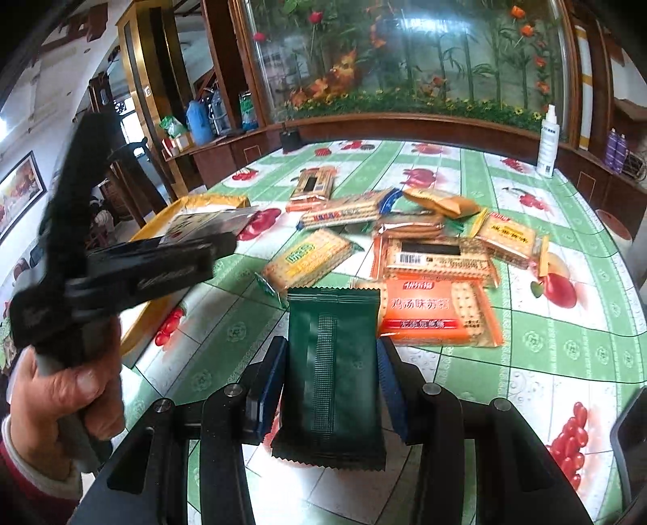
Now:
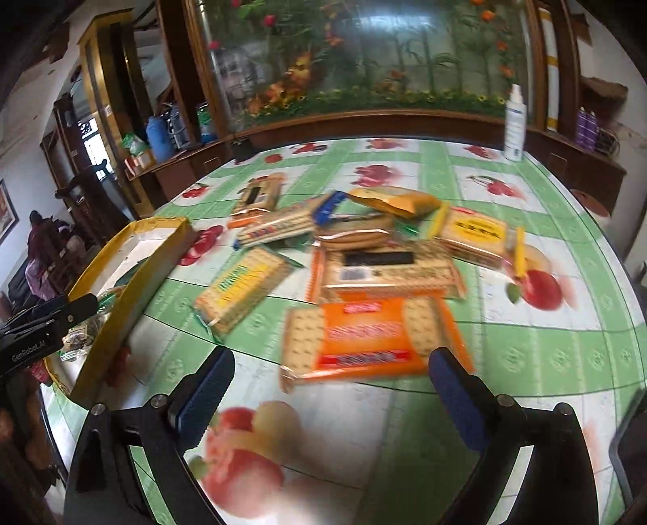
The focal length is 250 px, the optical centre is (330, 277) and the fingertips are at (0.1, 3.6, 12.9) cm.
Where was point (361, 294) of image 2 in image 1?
[416, 275]
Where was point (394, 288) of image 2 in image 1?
[443, 273]
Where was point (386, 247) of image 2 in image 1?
[436, 240]
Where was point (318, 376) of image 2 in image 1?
[383, 336]
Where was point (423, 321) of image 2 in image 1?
[467, 300]
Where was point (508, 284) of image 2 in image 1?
[532, 282]
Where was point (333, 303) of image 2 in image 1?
[393, 280]
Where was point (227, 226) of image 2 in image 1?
[285, 209]
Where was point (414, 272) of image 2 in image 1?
[459, 262]
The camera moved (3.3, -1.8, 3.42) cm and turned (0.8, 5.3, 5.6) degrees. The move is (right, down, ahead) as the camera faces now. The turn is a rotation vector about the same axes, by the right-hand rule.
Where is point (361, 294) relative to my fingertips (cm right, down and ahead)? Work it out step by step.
In image 1: (416, 275)
Lens distortion: too large to triangulate
Depth ≈ 18.7 cm
Right of the camera = (x − centre x) × depth ÷ focal length = (361 − 330) × 18.7 ÷ 250 = 2.3 cm
Down from the camera = (y − centre y) × depth ÷ focal length = (294 − 277) × 18.7 ÷ 250 = 1.3 cm
From the fingertips = (right, down, depth) − fingertips = (2.3, 1.3, 18.7) − (0.1, 3.6, 12.9) = (2.2, -2.3, 5.8) cm
If I closed now, would that point be between the fingertips? no
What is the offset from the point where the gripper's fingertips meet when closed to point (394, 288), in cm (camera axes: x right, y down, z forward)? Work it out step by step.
In image 1: (443, 273)
Lens distortion: too large to triangulate
Depth ≈ 18.0 cm
Right of the camera ≈ 4.8 cm
Down from the camera ≈ 0.8 cm
From the fingertips = (right, down, depth) − fingertips = (4.8, 0.8, 18.0) − (0.1, 3.6, 12.9) = (4.7, -2.8, 5.1) cm
If I closed now, would that point be between the fingertips? no
